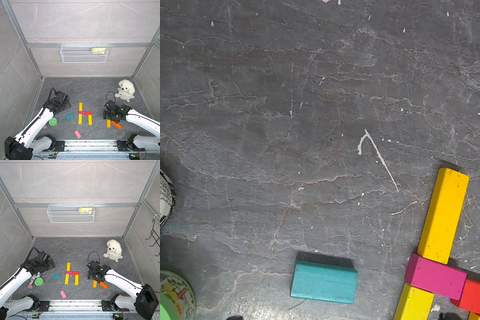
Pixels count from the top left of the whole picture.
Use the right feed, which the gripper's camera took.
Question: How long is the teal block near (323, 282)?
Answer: 2.4 inches

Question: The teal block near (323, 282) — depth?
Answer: 9.3 inches

